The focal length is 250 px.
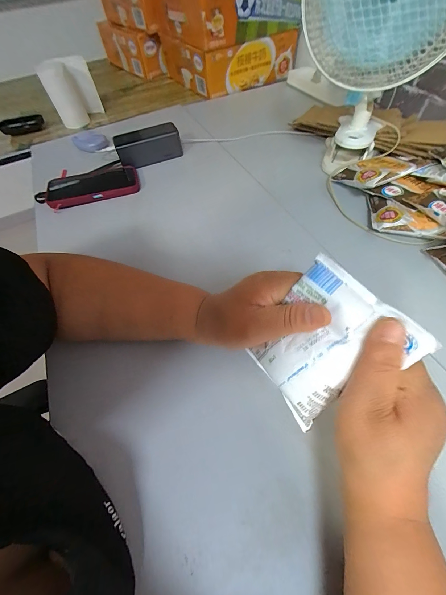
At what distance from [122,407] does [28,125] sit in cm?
90.9

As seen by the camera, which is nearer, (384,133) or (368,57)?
(368,57)

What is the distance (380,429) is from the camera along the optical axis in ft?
0.50

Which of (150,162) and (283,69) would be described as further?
(283,69)

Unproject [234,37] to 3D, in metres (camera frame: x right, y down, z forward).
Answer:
(0.031, -0.691, 0.660)

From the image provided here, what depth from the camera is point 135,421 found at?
0.26 m

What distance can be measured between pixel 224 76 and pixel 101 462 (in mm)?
935

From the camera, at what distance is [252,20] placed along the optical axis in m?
0.65

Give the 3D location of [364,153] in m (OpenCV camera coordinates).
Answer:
(0.265, -0.269, 0.465)

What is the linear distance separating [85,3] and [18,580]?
1954 mm

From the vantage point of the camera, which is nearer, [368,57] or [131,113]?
[368,57]

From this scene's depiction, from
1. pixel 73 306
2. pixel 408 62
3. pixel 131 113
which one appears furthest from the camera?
pixel 131 113

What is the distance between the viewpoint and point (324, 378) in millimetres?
190

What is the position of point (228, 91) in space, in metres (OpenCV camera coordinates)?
(0.018, -0.646, 0.780)

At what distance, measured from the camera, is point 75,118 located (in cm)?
74.8

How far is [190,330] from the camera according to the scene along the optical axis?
0.816 feet

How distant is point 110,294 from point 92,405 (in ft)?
0.40

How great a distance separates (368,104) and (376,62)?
0.07m

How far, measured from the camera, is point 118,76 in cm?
101.2

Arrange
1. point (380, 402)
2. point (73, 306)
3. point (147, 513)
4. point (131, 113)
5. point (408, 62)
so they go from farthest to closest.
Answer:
1. point (131, 113)
2. point (408, 62)
3. point (73, 306)
4. point (147, 513)
5. point (380, 402)

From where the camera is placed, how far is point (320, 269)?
193 millimetres

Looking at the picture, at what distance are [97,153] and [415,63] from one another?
2.036 feet

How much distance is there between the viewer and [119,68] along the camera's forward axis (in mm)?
1019
